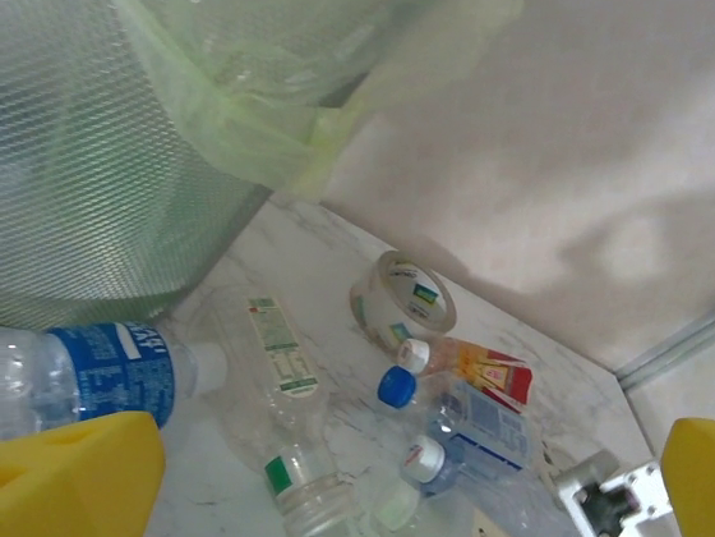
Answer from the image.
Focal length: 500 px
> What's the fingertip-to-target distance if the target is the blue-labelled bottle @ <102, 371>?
0.197 meters
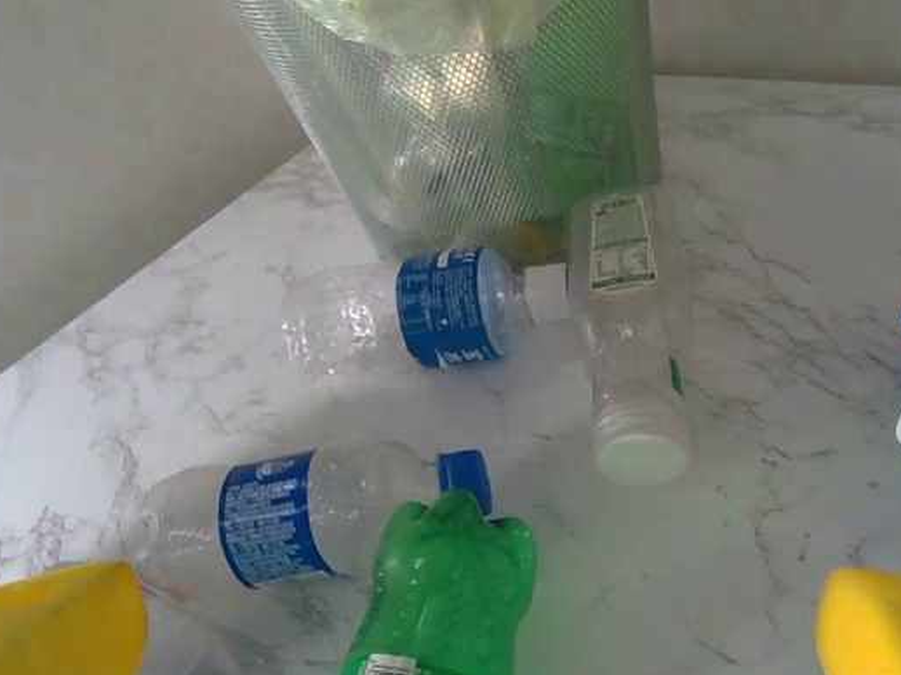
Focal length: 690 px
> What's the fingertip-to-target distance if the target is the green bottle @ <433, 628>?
0.145 meters
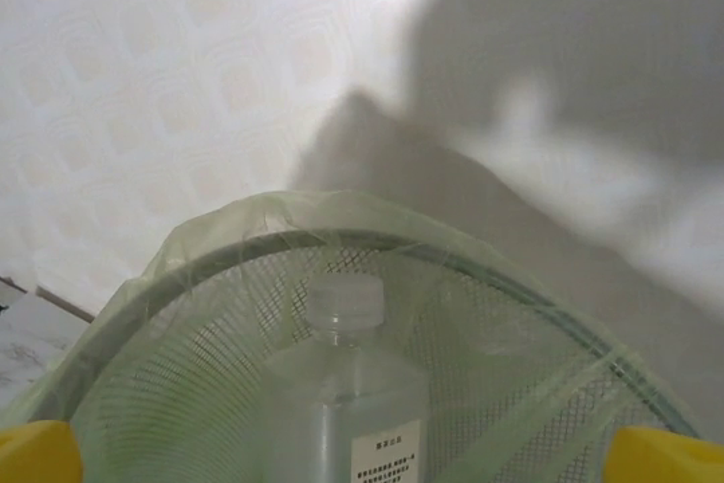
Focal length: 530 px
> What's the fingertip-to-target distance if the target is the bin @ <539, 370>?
0.182 meters
